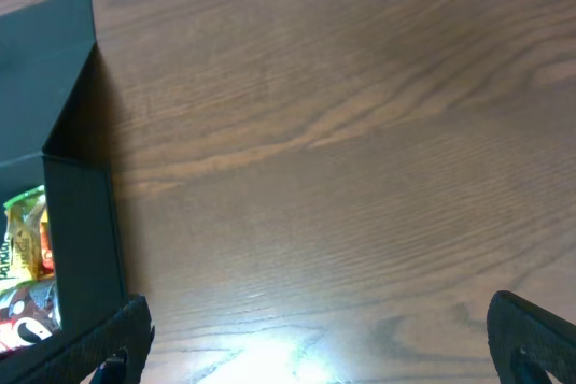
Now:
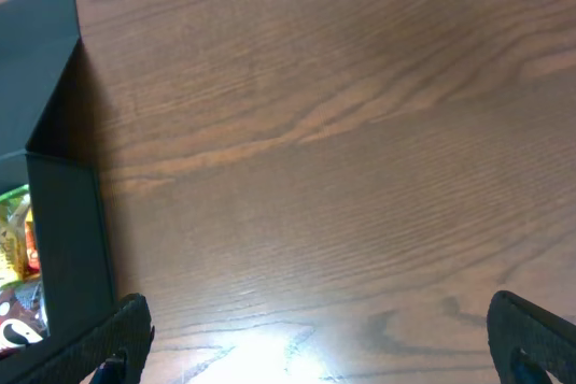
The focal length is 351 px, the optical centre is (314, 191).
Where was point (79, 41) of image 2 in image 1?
[94, 45]
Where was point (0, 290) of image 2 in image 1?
[15, 289]
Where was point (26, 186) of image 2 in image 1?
[41, 187]
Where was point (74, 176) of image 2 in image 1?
[88, 178]
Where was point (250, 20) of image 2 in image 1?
[262, 26]
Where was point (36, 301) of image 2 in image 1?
[49, 301]
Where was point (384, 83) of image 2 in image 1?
[395, 88]
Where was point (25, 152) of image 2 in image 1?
[41, 154]
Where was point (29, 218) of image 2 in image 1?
[44, 219]
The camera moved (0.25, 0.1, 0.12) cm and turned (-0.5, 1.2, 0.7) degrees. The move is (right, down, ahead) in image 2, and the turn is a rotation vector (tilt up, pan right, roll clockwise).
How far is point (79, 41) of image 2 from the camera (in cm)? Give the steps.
In image 1: (94, 45)
Lens distortion: small
Without the rotation = (94, 45) rotated by (0.5, -1.2, -0.7) degrees = (81, 42)
Parallax in x = 81 - 79 = 2 px, too small to triangulate
Depth by eye ≈ 40.6 cm
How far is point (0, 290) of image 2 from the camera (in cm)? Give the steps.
In image 1: (15, 289)
Lens distortion: small
Without the rotation = (15, 289) rotated by (0.5, -1.2, -0.7) degrees = (4, 291)
Parallax in x = 4 - 0 = 4 px, too small to triangulate
Depth by eye ≈ 32.0 cm
